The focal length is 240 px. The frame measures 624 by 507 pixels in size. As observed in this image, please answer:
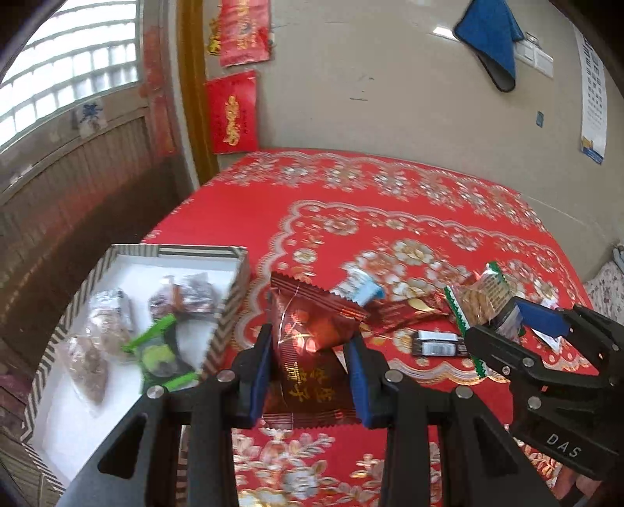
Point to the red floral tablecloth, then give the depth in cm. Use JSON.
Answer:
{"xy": [390, 218], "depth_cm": 35.1}

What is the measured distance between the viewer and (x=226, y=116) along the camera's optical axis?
58.3cm

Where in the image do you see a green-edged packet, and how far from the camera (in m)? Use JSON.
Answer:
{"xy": [160, 351], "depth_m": 0.161}

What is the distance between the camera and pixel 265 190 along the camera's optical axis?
0.422m

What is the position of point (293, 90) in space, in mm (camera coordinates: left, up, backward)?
(38, 481, -514)

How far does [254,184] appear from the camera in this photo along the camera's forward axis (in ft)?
1.455

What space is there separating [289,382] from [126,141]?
2.085 feet

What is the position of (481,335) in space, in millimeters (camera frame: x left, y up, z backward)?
(-99, -38, -106)

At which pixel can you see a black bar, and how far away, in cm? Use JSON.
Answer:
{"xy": [439, 347], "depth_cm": 18.8}

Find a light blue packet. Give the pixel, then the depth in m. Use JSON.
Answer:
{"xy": [361, 287], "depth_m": 0.220}

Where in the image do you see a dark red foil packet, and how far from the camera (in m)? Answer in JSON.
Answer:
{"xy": [308, 351], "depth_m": 0.090}

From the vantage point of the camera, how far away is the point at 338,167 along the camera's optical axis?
1.654 feet

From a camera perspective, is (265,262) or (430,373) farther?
(265,262)

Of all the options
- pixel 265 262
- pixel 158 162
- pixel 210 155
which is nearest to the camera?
pixel 265 262

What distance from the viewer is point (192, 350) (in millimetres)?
196

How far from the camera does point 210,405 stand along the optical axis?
0.061m

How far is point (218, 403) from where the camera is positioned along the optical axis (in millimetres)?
62

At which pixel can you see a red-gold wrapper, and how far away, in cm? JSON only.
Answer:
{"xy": [410, 310], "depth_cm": 21.6}

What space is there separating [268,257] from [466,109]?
63.6 cm

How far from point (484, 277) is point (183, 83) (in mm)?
783

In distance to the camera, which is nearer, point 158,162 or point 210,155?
point 158,162

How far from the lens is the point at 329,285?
0.255m

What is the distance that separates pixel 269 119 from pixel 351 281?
589 millimetres
